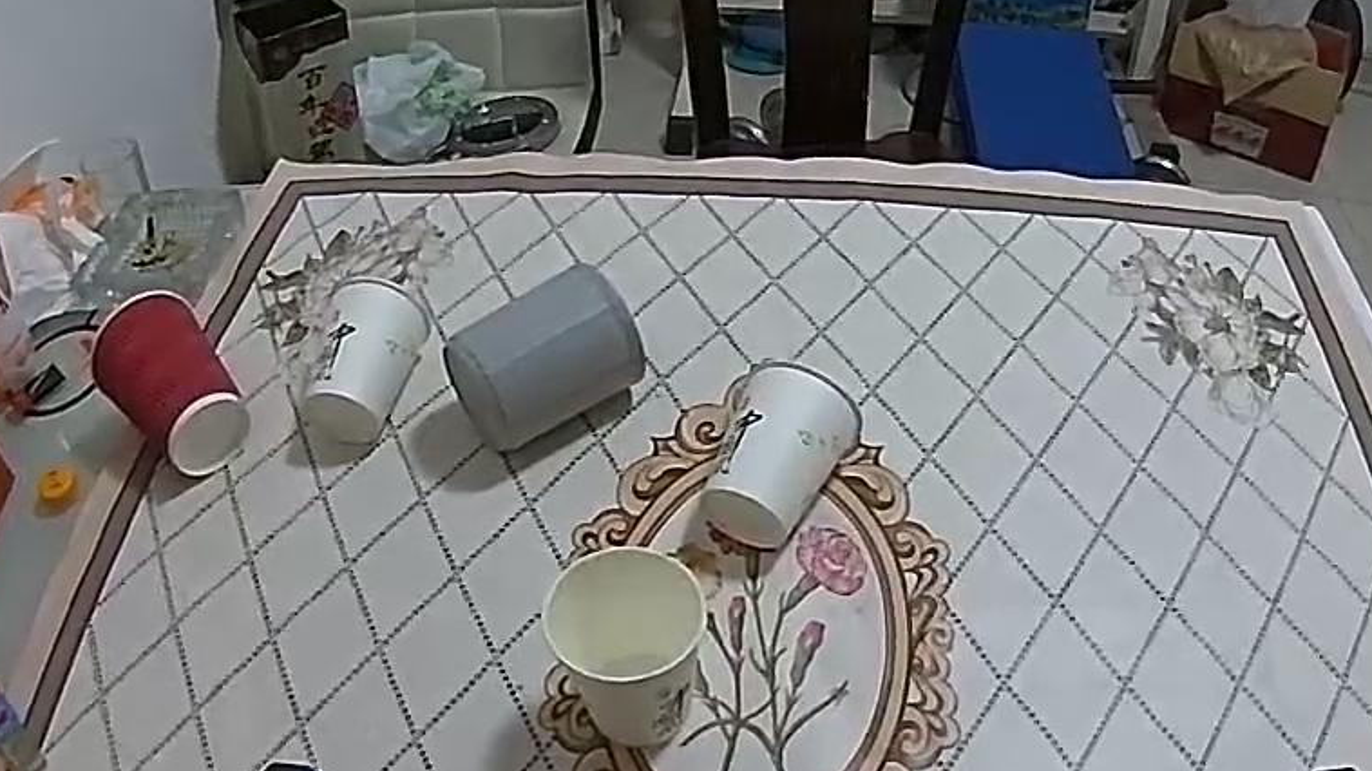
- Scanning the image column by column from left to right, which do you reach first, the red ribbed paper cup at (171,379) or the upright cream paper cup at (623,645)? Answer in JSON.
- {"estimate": "the red ribbed paper cup"}
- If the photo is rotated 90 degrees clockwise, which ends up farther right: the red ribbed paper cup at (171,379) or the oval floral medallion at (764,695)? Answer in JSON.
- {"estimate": "the red ribbed paper cup"}
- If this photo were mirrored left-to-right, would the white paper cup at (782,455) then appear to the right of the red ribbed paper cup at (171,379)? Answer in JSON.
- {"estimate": "no"}
